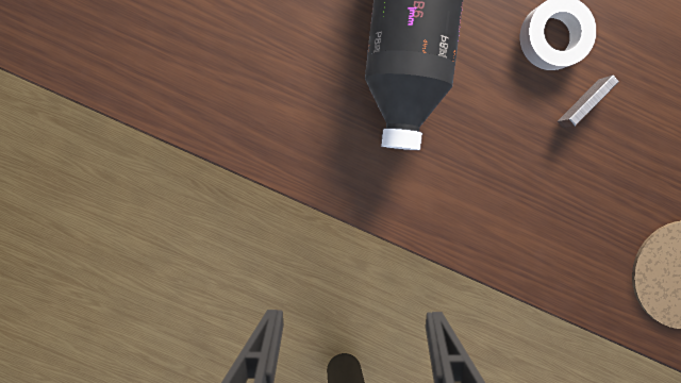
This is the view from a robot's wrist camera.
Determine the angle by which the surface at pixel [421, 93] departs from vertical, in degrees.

about 55 degrees

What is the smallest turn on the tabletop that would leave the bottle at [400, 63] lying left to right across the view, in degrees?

about 84 degrees

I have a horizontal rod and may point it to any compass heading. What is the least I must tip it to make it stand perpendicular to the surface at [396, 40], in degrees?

about 59 degrees

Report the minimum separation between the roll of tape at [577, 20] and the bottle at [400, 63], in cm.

about 6.3 cm

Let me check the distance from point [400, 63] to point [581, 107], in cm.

about 16.5 cm

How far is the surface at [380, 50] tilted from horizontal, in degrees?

about 53 degrees

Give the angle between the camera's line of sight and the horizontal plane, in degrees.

about 86 degrees

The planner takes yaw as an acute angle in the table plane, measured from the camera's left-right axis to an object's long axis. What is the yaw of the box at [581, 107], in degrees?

about 45 degrees

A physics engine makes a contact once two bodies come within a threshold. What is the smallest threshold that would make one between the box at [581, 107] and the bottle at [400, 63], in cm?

about 10.5 cm

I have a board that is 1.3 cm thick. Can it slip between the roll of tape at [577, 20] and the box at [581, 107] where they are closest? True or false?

true

